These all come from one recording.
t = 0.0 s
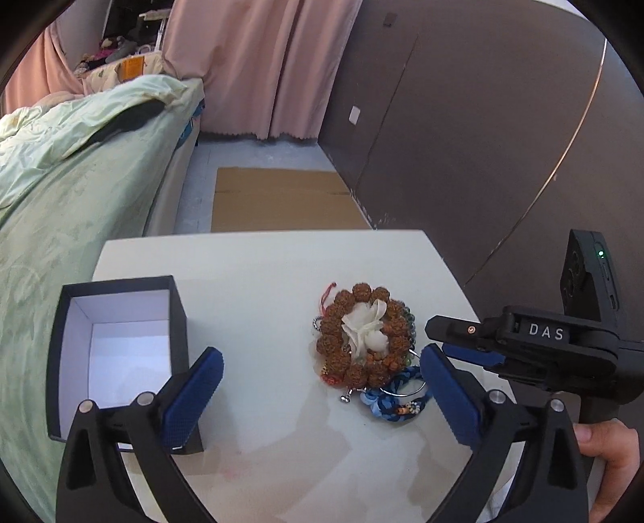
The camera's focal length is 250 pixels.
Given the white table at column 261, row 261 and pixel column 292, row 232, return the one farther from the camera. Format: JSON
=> {"estimate": "pixel column 292, row 232"}
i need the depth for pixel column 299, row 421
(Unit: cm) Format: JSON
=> {"estimate_cm": 16.6}
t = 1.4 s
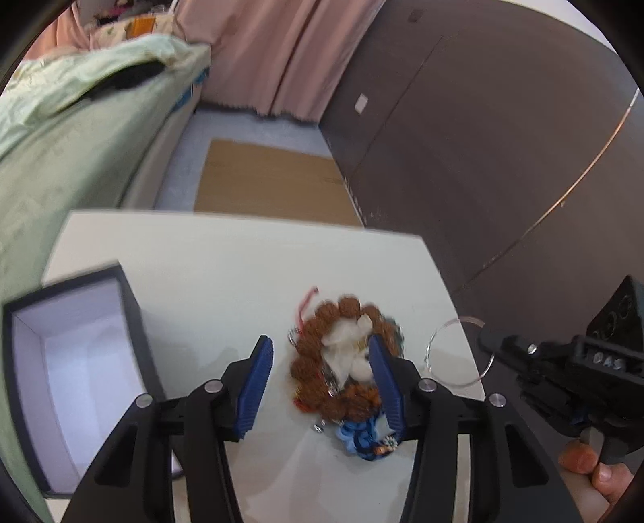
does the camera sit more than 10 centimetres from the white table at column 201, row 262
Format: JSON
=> {"estimate": true}
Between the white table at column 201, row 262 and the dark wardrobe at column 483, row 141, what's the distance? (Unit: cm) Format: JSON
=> {"estimate_cm": 75.2}
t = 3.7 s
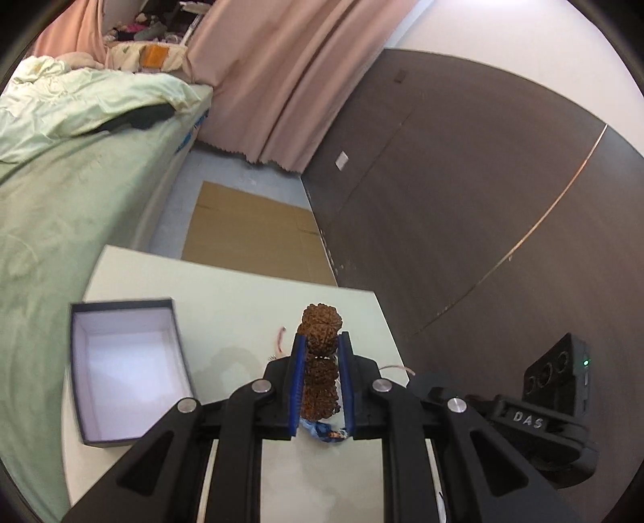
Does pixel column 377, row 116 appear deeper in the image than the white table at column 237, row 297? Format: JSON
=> {"estimate": true}
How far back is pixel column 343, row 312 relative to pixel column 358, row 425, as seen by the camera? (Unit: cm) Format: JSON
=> {"estimate_cm": 31.7}
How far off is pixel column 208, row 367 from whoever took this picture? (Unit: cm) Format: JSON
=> {"estimate_cm": 22.7}
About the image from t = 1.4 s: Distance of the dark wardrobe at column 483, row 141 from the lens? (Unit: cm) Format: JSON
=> {"estimate_cm": 52.0}
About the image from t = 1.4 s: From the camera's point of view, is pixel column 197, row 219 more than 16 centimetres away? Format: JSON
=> {"estimate": true}
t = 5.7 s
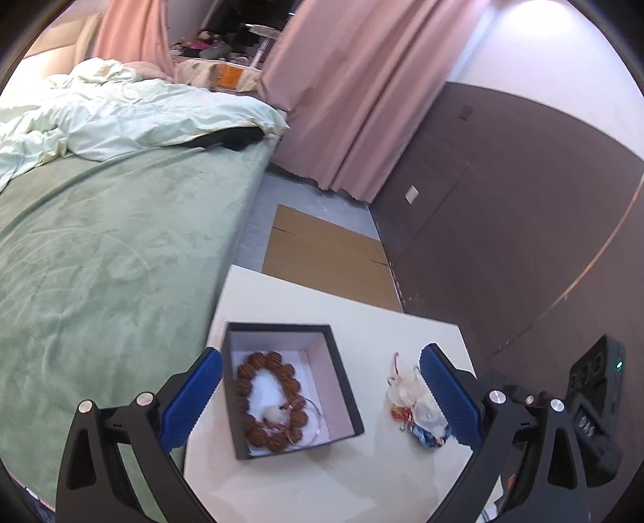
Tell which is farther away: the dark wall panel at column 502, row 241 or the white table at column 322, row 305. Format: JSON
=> {"estimate": "dark wall panel"}
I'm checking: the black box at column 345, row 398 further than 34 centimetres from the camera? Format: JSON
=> {"estimate": false}
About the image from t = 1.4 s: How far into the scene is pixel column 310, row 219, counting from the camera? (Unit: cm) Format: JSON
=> {"estimate_cm": 95.9}
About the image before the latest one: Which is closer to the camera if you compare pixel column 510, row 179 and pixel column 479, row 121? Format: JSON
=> {"estimate": "pixel column 510, row 179"}
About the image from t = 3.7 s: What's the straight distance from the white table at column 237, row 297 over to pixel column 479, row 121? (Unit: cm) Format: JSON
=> {"estimate_cm": 91.6}
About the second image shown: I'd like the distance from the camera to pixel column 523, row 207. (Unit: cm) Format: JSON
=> {"estimate_cm": 44.0}
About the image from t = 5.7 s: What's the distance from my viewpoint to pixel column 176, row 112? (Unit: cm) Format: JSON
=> {"estimate_cm": 50.3}
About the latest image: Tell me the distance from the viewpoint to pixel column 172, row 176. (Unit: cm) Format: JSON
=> {"estimate_cm": 40.6}
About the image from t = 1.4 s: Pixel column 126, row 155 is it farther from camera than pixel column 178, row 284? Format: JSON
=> {"estimate": true}
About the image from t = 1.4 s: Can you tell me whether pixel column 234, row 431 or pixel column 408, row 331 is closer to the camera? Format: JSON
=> {"estimate": "pixel column 234, row 431"}
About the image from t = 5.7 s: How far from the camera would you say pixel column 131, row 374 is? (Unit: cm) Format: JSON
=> {"estimate_cm": 17.2}
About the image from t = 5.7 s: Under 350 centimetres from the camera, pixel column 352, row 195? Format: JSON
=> {"estimate": true}
